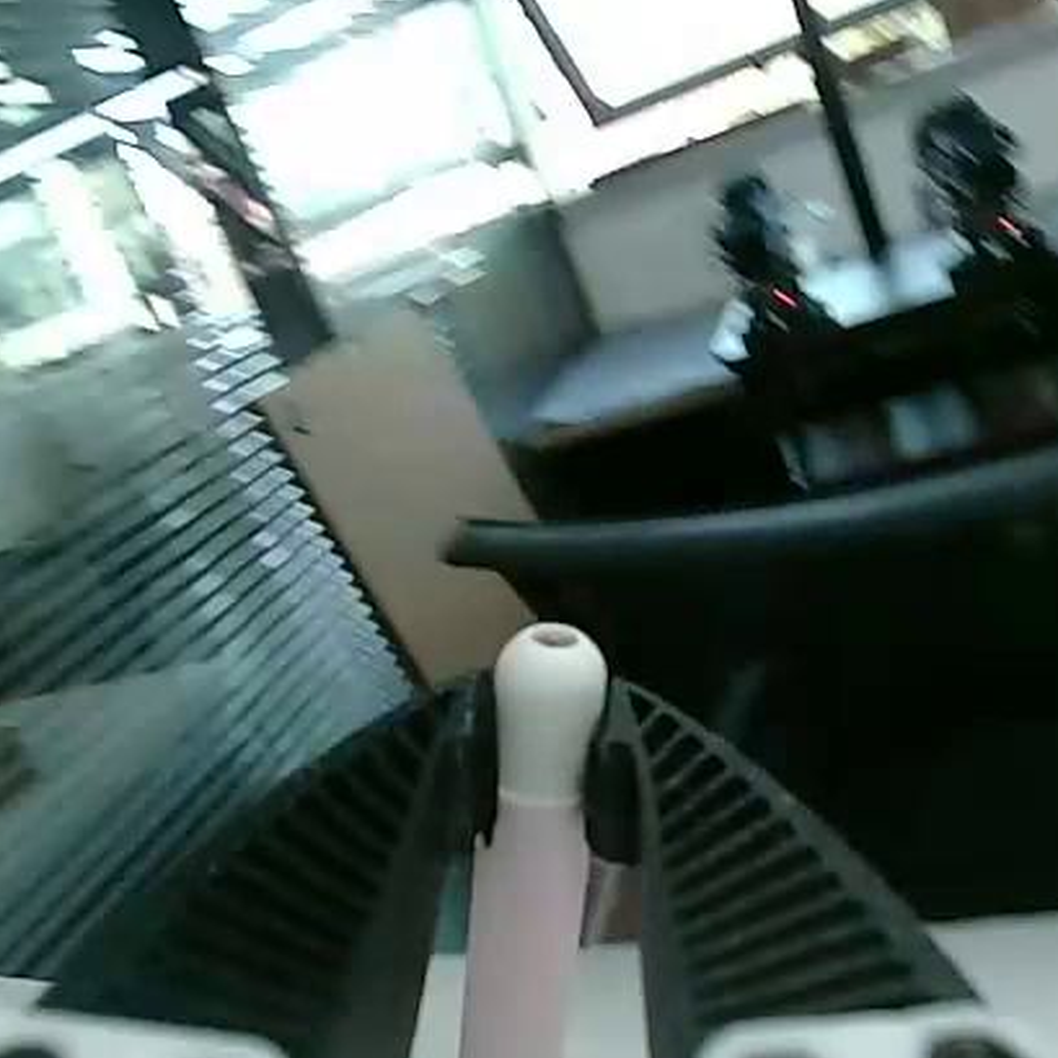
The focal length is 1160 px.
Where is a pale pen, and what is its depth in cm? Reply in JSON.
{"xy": [541, 898], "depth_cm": 13.6}
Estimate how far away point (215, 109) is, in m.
1.40
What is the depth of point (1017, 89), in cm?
214.6
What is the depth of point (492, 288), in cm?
197.5
